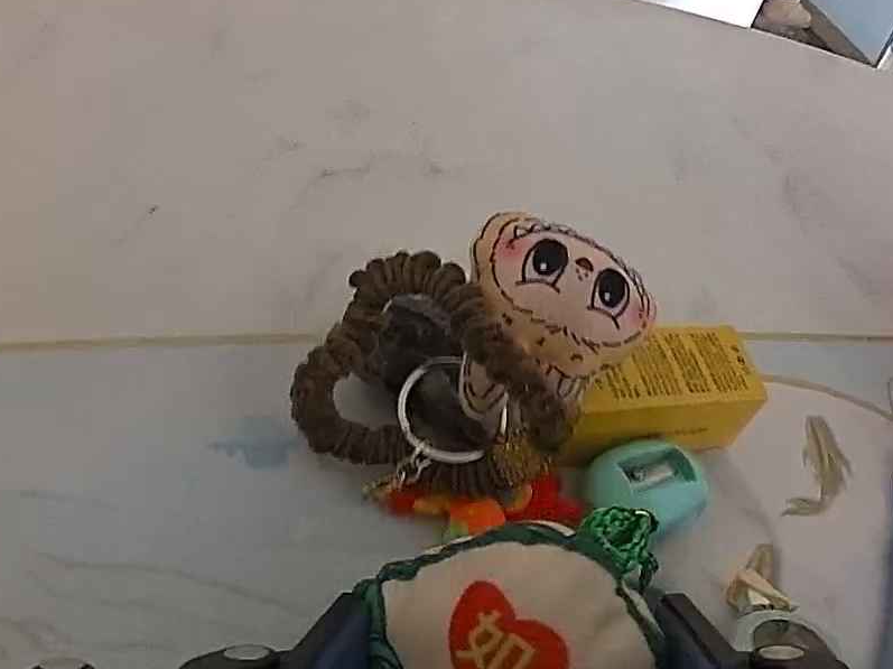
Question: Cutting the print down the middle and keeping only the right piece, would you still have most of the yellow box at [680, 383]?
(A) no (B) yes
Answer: (B)

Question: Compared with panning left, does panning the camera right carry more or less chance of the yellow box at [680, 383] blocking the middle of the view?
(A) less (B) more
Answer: (B)

